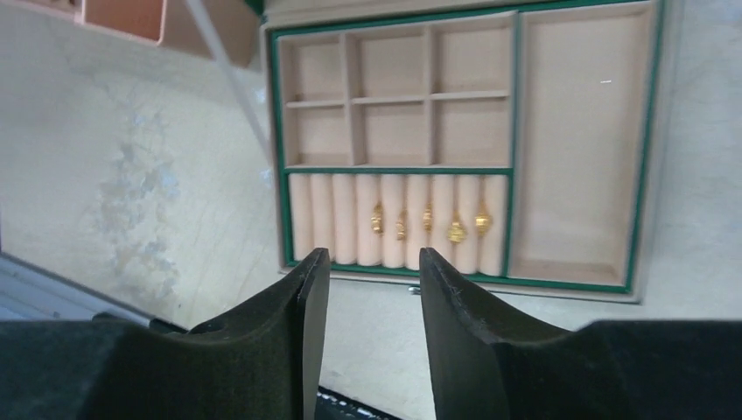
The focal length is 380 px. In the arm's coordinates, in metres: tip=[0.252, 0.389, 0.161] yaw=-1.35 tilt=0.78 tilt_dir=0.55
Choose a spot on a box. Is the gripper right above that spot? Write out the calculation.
Box: at (470, 113)
Spot straight below the gripper: (421, 217)
Gap right in the picture ≈ 0.027 m
Gap up in the picture ≈ 0.064 m
Picture right, in the arm's axes = (cos(yaw), sin(yaw)) = (cos(-1.35), sin(-1.35)) = (0.219, -0.976)
Picture up, in the arm's axes = (-sin(yaw), cos(yaw)) = (0.976, 0.219)
Move = gap right · picture right + gap up · picture up = 0.027 · (0.219, -0.976) + 0.064 · (0.976, 0.219) = (0.068, -0.012) m
Goal = tip + move = (0.252, 0.389) + (0.068, -0.012) = (0.320, 0.377) m
Length of the move = √(0.068² + (-0.012)²) = 0.069 m
Lined up (within 0.02 m)? 0.069 ≥ 0.02, so no
